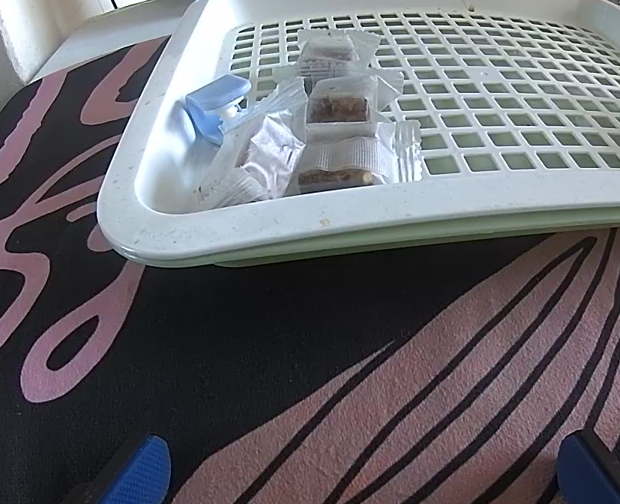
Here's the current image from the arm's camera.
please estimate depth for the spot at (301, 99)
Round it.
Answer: About 17 centimeters from the camera.
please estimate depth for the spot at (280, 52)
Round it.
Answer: About 25 centimeters from the camera.
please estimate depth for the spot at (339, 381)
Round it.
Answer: About 12 centimeters from the camera.
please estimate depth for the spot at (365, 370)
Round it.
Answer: About 12 centimeters from the camera.
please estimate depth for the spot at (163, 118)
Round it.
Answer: About 16 centimeters from the camera.
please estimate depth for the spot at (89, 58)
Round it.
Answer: About 30 centimeters from the camera.
